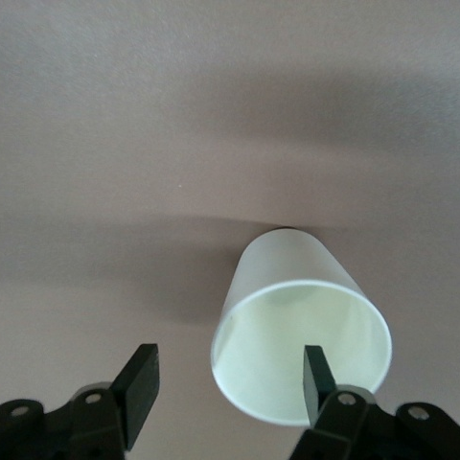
How far left or right, up or down, and forward or back must the fingertips move to reach the cup? Roughly is fine. Reply in plain English.
=> 0.04 meters right, 0.02 meters up and 0.07 meters forward from the fingertips.
